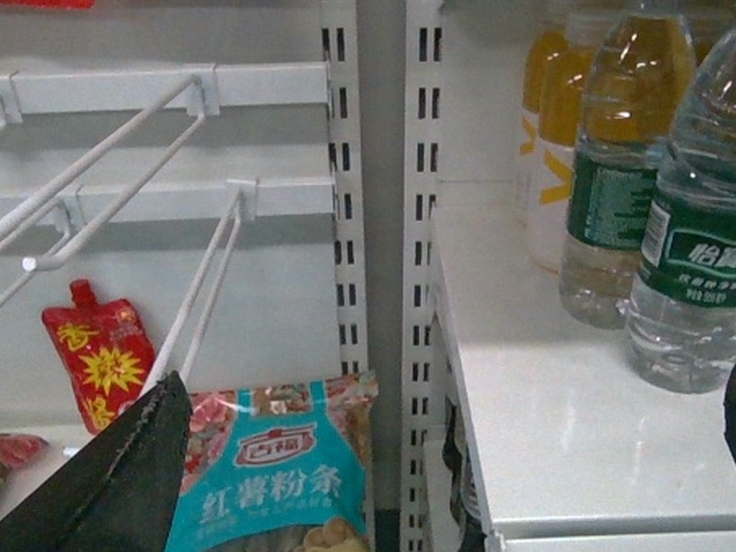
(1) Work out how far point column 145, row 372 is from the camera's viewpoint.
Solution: 650 mm.
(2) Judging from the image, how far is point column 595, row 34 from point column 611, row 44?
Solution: 54 mm.
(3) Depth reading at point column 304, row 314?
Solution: 650 mm.
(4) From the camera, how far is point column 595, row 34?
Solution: 398 mm.
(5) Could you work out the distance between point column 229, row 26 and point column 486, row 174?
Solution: 247 mm.
